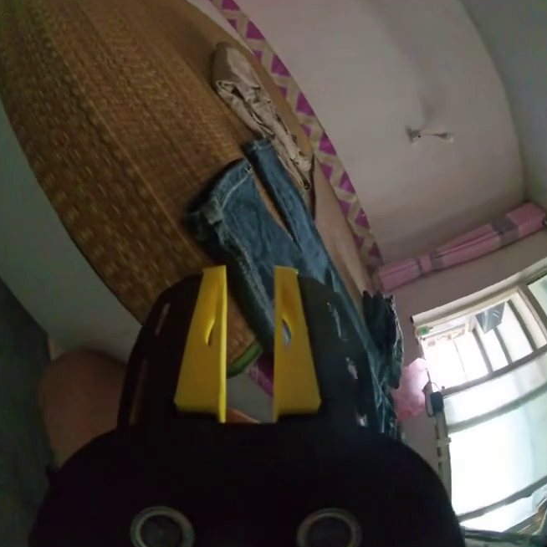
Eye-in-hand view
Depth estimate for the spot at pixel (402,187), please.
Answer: About 2020 mm.
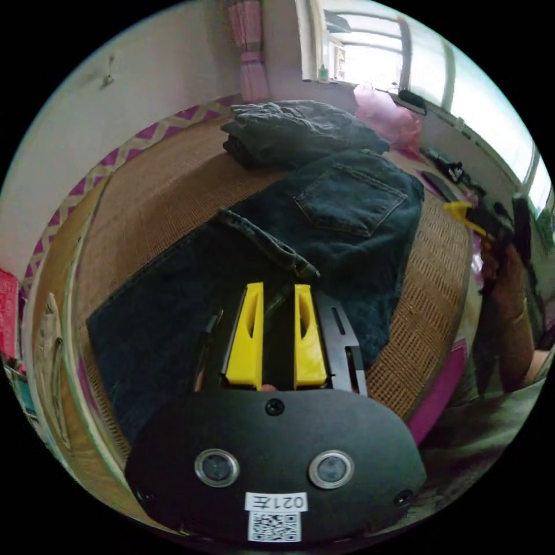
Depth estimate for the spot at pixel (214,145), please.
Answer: About 498 mm.
